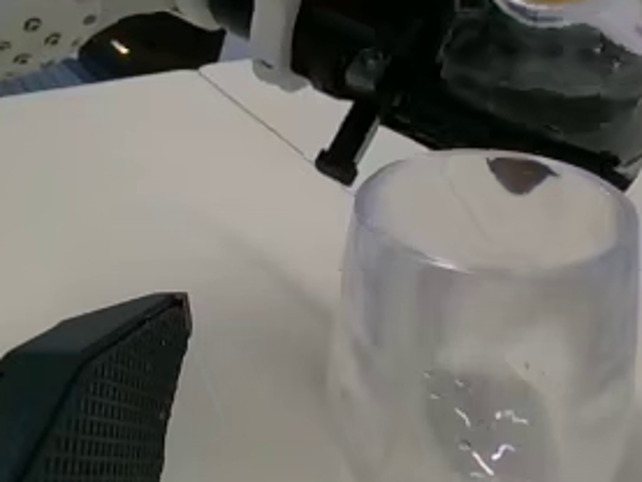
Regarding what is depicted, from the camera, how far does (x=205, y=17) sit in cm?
30.7

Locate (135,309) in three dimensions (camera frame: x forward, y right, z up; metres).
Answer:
(0.095, -0.019, -0.007)

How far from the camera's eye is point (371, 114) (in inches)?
11.15

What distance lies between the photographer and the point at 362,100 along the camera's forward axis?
28.3 centimetres

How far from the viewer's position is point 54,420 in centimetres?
7.0

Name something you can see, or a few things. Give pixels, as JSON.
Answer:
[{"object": "dark brown drink", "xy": [575, 89]}]

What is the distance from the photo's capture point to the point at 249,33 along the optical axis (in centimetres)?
29.7

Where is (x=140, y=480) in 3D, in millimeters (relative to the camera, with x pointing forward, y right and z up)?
(89, -17, -23)

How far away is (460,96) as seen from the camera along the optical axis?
0.856 ft

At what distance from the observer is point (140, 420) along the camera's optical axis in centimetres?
8.9

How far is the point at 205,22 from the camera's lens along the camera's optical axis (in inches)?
12.13
